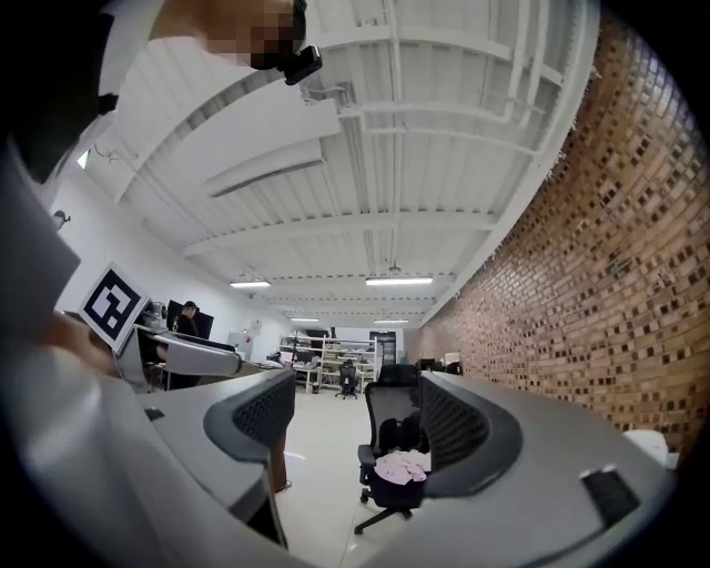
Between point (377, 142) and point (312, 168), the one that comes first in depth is point (377, 142).
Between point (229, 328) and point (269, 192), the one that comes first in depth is point (269, 192).
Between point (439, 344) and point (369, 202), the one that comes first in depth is point (369, 202).
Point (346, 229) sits 6.9 feet from the camera.
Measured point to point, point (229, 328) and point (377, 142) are 17.7 feet apart.
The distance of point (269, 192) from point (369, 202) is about 4.1 feet.
